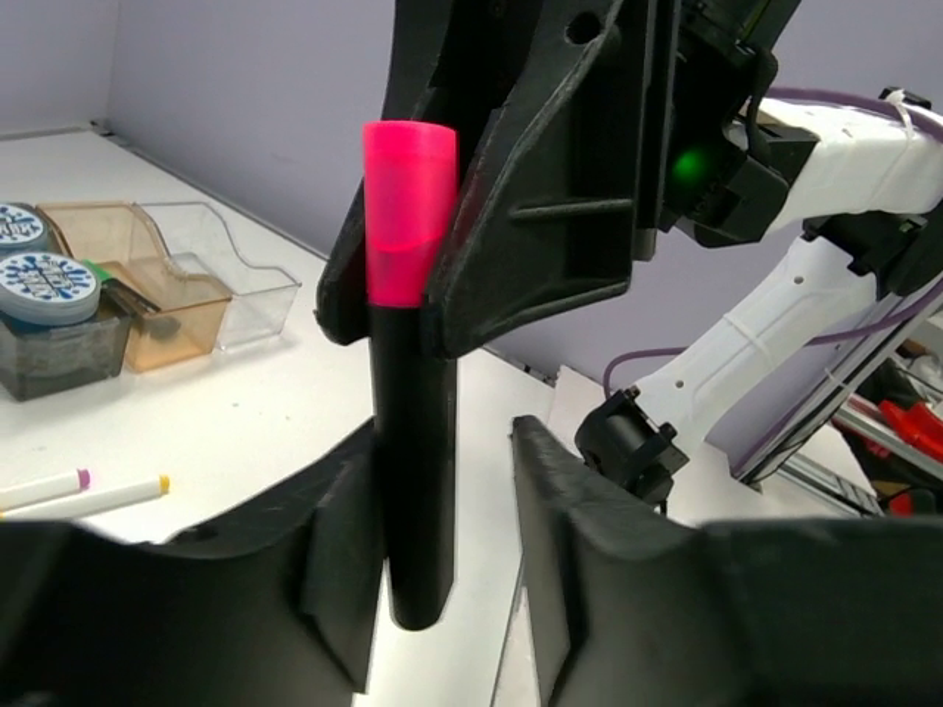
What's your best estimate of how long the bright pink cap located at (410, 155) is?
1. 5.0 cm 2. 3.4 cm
2
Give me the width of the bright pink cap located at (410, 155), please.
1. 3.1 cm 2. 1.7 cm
2
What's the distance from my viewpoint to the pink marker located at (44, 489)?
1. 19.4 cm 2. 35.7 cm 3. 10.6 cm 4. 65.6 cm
2
